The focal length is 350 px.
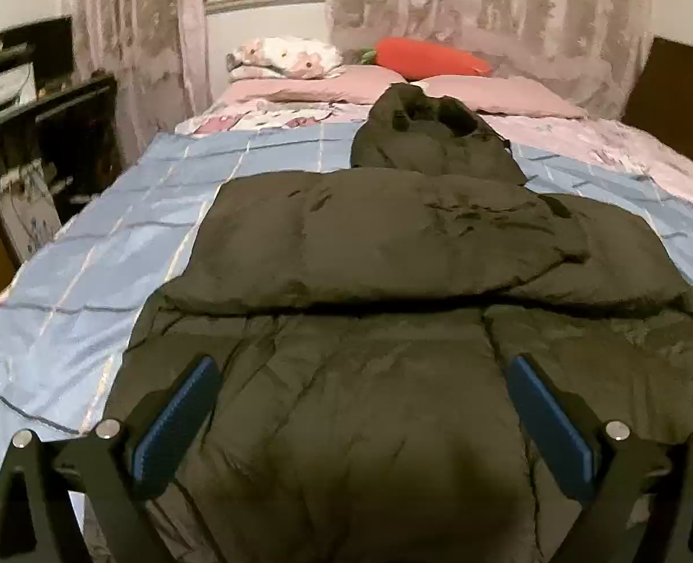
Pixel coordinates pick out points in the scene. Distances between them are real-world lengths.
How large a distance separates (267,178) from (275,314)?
167 mm

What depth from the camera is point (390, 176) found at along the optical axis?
0.349 m

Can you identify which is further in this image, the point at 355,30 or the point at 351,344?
the point at 355,30

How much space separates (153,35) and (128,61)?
18.8 centimetres

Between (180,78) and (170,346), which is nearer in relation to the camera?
(170,346)

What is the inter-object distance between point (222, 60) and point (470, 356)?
1624 millimetres

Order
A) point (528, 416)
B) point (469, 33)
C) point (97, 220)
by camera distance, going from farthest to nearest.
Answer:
point (469, 33)
point (97, 220)
point (528, 416)

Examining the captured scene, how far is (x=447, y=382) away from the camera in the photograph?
23.3 centimetres

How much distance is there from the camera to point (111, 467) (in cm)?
5.5

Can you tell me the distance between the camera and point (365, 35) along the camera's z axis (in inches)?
47.42

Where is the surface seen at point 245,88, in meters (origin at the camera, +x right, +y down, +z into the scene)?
(-0.356, -0.656, 1.052)

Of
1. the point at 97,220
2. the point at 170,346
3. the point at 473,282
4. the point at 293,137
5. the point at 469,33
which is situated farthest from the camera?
the point at 469,33

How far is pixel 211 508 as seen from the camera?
0.535ft

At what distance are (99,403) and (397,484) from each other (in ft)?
0.790

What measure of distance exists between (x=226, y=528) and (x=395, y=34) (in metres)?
1.595

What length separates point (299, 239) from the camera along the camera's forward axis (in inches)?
11.29

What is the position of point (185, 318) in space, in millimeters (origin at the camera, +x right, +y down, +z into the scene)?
(-132, 32, 270)

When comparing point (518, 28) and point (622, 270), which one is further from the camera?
point (518, 28)

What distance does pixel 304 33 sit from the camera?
48.63 inches

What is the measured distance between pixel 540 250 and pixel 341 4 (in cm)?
139.2

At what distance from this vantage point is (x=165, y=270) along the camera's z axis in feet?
1.218

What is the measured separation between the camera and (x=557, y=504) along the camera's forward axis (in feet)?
0.493

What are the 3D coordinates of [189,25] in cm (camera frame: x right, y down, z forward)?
(-71.1, -110.0, 113.2)
